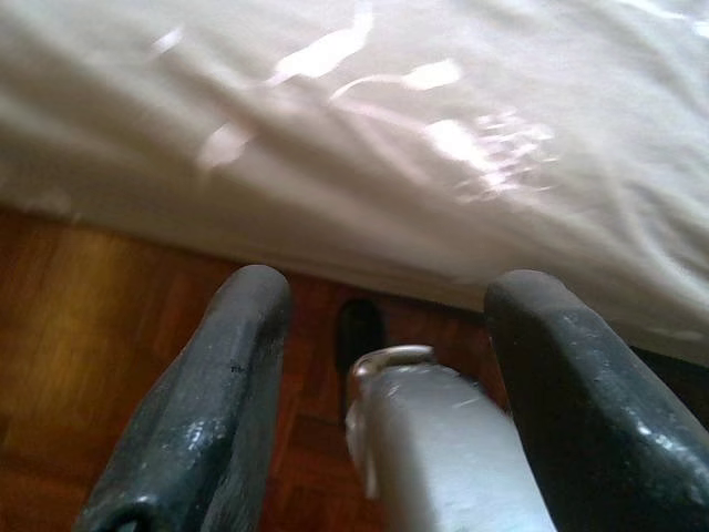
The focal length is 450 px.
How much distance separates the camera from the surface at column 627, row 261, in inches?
I'd say 10.1 inches.
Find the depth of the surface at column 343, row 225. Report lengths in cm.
Roughly 27.2 centimetres.
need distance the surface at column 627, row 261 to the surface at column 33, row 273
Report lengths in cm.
Roughly 78.6 centimetres.
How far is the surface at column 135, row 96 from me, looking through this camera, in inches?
The surface at column 135, row 96 sits about 9.9 inches away.
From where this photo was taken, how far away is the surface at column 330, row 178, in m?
I'd estimate 0.258 metres.
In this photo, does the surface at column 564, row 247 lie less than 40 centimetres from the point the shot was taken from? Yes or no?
yes
